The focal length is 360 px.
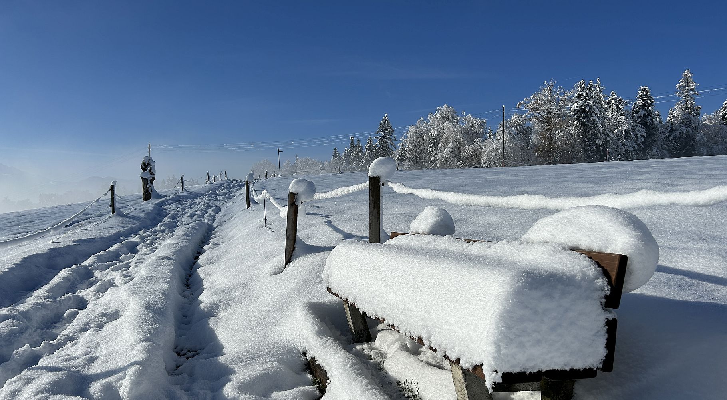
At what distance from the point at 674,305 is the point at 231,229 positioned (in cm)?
794

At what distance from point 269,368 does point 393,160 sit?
187 centimetres

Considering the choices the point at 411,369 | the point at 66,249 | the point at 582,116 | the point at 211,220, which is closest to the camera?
the point at 411,369

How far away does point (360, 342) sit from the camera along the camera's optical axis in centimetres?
252

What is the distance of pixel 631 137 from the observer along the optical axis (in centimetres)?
4075

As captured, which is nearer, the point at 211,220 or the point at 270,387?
the point at 270,387

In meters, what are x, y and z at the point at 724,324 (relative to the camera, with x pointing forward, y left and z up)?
(1.73, -1.76, -0.61)

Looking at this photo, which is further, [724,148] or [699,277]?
[724,148]

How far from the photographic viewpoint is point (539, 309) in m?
1.19

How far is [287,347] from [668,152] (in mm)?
57324

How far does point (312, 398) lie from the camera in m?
2.18

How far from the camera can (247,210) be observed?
401 inches

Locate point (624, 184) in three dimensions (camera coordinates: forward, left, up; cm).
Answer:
(734, -539, 32)

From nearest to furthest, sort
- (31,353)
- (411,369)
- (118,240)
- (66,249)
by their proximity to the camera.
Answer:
(411,369) → (31,353) → (66,249) → (118,240)

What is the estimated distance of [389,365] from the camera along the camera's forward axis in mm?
2160

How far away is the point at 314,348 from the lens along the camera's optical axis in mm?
2383

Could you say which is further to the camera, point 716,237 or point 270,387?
point 716,237

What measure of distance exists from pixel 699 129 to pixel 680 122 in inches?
96.3

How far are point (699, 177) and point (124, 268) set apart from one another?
11181mm

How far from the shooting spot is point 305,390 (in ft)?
7.23

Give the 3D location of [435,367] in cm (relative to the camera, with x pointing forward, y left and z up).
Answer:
(201, -41, -95)

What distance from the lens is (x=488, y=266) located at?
1.37m

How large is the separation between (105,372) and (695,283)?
3.97 m
